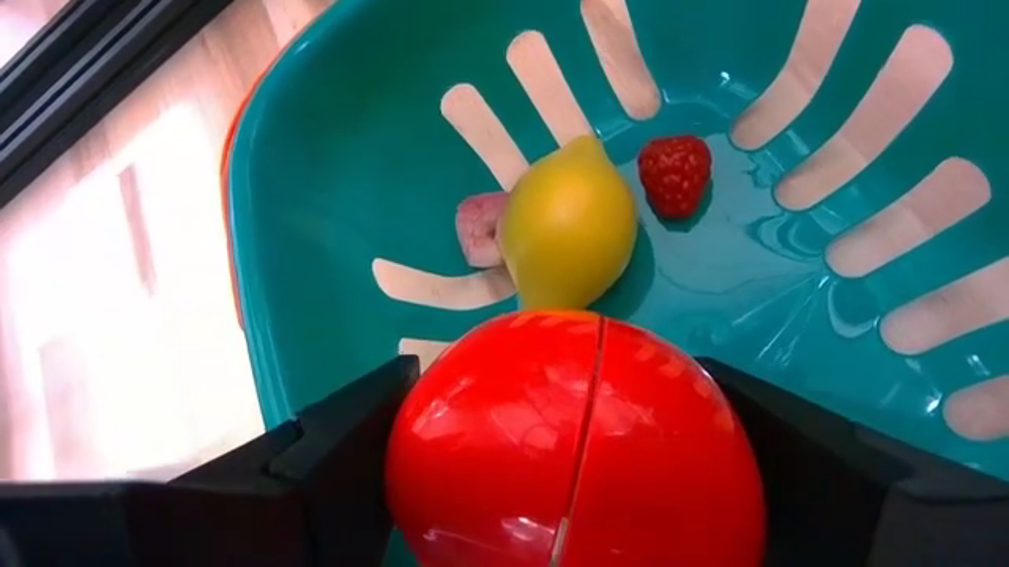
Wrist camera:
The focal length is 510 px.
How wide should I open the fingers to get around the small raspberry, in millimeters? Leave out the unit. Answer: 21
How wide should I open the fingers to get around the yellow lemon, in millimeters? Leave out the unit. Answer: 43
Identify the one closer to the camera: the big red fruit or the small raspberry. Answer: big red fruit
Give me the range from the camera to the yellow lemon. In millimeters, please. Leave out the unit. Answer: 140
